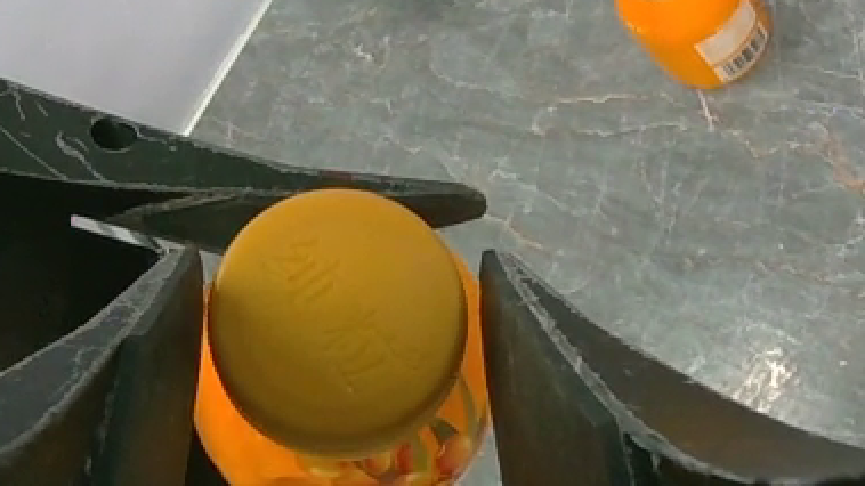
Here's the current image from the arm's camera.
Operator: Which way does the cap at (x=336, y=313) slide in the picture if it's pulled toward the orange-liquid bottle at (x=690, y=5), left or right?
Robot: right
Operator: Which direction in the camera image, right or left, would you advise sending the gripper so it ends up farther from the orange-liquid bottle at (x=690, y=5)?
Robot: left
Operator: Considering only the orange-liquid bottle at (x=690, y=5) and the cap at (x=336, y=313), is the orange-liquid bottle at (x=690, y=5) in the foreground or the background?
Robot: the background
